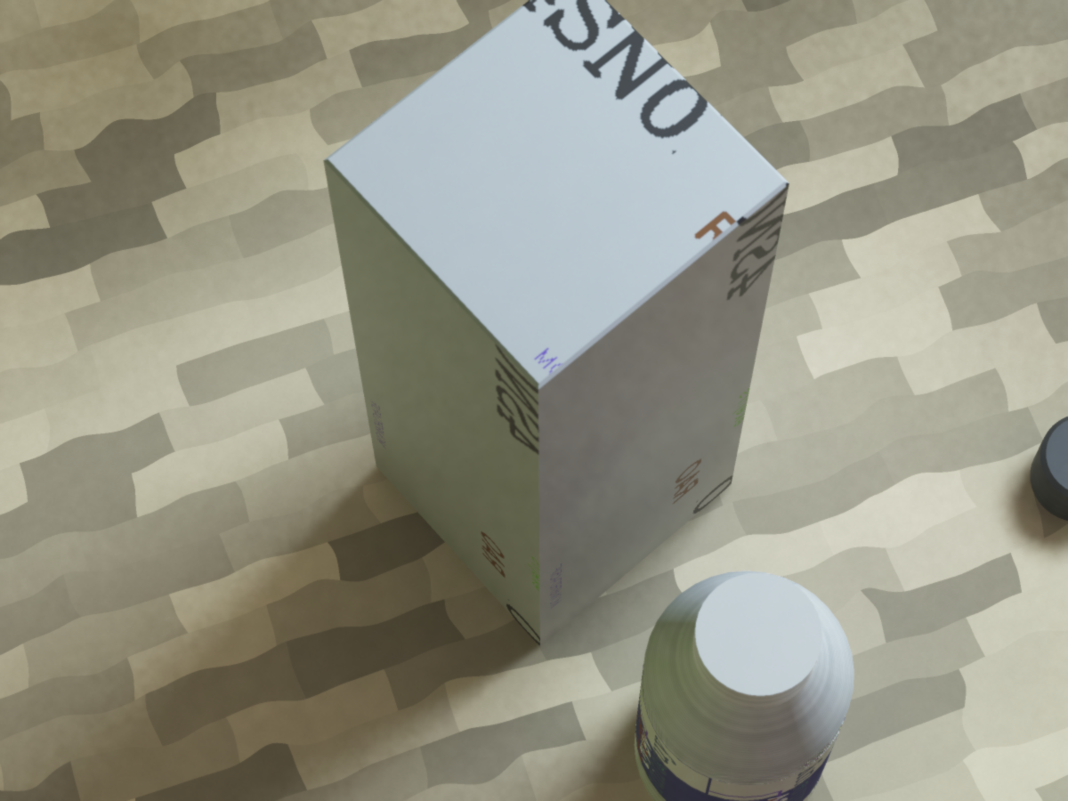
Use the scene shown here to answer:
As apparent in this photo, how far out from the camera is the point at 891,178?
2.707 ft

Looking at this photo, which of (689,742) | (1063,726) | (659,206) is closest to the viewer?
(659,206)

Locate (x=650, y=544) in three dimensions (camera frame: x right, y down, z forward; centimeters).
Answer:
(3.2, 4.0, 77.5)

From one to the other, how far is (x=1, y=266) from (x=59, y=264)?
0.055ft

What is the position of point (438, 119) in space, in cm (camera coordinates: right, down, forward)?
(-2.1, -6.1, 60.7)

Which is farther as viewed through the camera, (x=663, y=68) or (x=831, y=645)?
(x=831, y=645)

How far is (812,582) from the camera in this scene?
0.782 meters

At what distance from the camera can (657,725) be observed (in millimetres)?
692

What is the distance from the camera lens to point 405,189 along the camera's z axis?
601 millimetres

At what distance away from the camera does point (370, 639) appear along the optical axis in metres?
0.777

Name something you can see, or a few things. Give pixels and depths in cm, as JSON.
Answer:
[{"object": "bottle", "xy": [741, 691], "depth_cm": 65.5}]

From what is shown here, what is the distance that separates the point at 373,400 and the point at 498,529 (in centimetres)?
5.1

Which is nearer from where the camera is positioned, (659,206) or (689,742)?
(659,206)

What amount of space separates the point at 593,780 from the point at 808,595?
0.101m

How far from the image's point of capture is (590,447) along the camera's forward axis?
25.63 inches

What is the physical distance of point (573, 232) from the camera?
23.52 inches

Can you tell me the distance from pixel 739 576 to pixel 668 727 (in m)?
0.046

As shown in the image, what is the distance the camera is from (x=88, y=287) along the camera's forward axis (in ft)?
2.670
